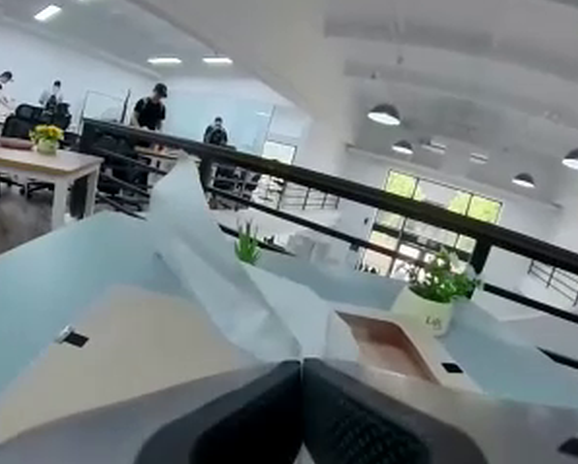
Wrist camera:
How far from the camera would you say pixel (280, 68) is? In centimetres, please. roughly 357.1 centimetres
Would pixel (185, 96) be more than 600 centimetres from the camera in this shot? no
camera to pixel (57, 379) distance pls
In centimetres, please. roughly 21.6 centimetres
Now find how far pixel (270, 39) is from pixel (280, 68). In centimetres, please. roughly 43.9 centimetres
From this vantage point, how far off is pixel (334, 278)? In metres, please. roughly 0.726 metres
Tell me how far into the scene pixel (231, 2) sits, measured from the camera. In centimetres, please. roughly 249.3 centimetres
